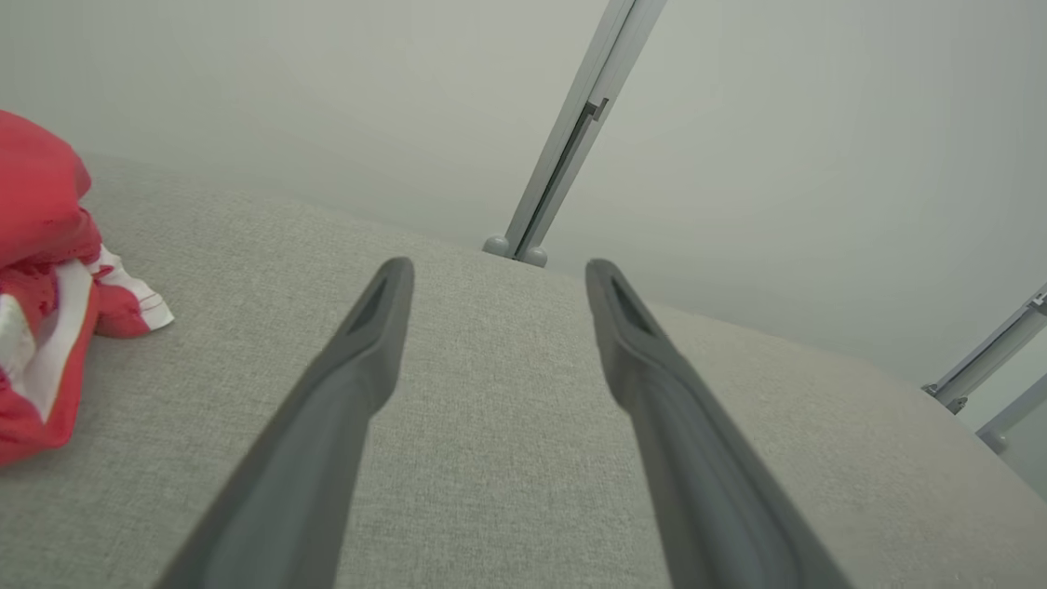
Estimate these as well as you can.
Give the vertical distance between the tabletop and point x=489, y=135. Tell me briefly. Point x=489, y=135 is 1.4 in above the tabletop.
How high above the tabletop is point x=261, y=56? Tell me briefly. Measured up from the tabletop, point x=261, y=56 is at 1.6 in.
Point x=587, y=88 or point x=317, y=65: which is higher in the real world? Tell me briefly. The one that's higher is point x=587, y=88.
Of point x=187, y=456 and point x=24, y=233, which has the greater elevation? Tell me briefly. Of point x=187, y=456 and point x=24, y=233, point x=24, y=233 is higher.
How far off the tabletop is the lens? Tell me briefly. The lens's height over the tabletop is 8.3 in.
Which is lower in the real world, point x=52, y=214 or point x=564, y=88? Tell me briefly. The one that's lower is point x=52, y=214.
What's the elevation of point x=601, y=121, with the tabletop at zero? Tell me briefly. Measured up from the tabletop, point x=601, y=121 is at 4.3 in.
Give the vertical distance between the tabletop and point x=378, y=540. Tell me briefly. Measured up from the tabletop, point x=378, y=540 is at 0.0 in.
